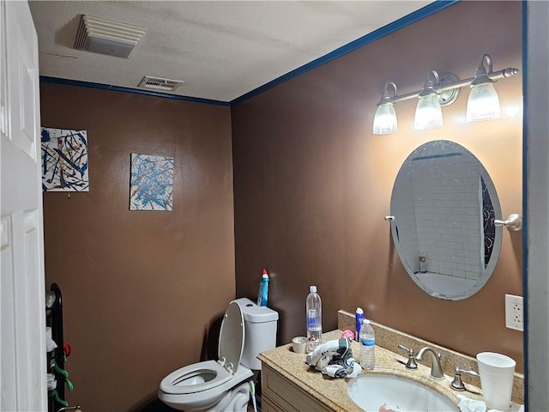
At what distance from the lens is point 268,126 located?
2631 mm

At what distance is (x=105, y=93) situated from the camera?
2590 millimetres

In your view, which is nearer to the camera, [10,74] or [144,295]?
[10,74]

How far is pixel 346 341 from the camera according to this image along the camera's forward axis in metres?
1.66

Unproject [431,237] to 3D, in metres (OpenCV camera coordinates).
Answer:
(0.66, 0.13, 1.65)

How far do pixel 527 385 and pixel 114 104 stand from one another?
272 centimetres

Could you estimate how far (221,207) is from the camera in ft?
9.95

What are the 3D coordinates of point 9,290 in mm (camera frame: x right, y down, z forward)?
(-385, 123, 568)

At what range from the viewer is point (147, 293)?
107 inches

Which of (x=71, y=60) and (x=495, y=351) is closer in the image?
(x=495, y=351)

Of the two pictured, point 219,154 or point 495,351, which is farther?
point 219,154

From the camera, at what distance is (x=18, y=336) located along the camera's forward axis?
626 millimetres

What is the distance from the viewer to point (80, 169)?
2492 mm

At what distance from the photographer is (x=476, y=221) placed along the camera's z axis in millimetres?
1460

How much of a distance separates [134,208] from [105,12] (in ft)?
4.49

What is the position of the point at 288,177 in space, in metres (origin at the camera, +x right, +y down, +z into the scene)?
(0.09, -0.18, 2.46)

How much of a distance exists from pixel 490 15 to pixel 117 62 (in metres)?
1.81

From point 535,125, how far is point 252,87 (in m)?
2.43

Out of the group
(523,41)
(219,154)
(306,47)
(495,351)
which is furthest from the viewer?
(219,154)

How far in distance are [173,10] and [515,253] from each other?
159 cm

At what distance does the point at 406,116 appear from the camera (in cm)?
172

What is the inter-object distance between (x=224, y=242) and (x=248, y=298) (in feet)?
1.53

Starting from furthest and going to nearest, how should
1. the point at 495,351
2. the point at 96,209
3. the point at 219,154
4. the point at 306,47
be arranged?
1. the point at 219,154
2. the point at 96,209
3. the point at 306,47
4. the point at 495,351
